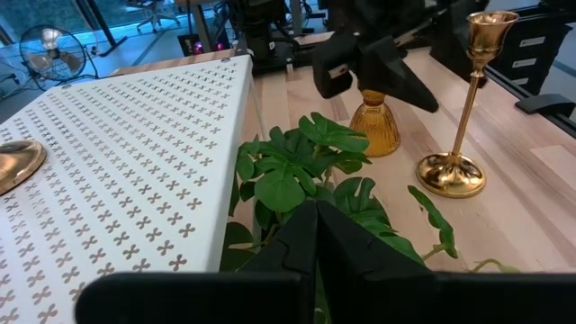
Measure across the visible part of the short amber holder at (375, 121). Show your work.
Actual size ≈ 7.7 cm
Edge pixels: (362, 99), (385, 155)
Apparent size = √((385 - 362)² + (155 - 99)²) = 61 px
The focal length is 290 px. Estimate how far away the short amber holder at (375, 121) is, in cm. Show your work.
Depth = focal length × actual size / apparent size = 290 × 7.7 / 61 = 36.6 cm
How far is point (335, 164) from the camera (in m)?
0.216
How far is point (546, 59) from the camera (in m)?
0.635
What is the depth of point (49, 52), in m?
3.399
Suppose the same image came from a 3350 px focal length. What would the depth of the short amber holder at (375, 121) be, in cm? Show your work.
Depth = focal length × actual size / apparent size = 3350 × 7.7 / 61 = 422.9 cm
